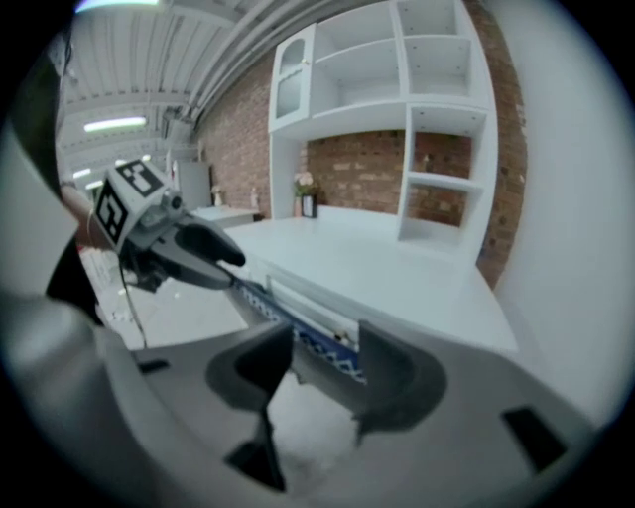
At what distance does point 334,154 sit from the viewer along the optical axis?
2.745ft

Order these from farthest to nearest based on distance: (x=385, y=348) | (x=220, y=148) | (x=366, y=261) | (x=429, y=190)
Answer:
(x=220, y=148) > (x=429, y=190) > (x=366, y=261) > (x=385, y=348)

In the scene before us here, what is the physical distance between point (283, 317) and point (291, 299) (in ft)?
0.90

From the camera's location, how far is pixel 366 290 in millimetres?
271

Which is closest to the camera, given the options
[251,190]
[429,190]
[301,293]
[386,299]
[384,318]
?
[384,318]

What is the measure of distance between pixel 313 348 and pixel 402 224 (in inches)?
20.43

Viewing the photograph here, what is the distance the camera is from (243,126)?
1240 mm

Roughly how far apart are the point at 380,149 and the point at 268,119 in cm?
108.0

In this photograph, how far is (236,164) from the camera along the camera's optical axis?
1.49m

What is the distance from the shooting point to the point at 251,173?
4.489 feet

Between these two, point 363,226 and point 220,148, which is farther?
point 220,148

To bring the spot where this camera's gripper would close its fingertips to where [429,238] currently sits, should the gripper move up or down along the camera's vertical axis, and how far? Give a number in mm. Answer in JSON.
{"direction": "up", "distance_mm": 102}

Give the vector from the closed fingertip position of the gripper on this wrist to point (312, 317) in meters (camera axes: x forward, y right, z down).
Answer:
(0.234, -0.022, 0.109)

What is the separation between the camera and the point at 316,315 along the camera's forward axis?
0.33 m

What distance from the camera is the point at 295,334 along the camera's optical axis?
0.327ft

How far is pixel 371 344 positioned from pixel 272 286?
1.270ft

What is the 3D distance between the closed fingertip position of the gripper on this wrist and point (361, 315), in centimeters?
17.3

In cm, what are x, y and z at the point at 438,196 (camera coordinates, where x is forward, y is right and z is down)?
(60.7, 56.5, -26.3)

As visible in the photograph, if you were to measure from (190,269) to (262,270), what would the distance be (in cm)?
29.8

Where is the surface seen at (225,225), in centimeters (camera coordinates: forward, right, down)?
(116.7, -86.8, -21.5)

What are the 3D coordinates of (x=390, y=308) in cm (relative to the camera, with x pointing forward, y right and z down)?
(22.6, 11.1, 9.7)

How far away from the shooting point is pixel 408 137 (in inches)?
14.95

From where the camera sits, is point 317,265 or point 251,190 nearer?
point 317,265

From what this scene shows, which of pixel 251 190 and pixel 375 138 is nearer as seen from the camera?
pixel 375 138

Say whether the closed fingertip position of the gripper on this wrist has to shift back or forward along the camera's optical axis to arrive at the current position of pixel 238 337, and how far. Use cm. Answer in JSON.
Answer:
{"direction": "back", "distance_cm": 5.1}

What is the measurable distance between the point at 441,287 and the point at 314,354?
0.32m

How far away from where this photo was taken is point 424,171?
0.61 metres
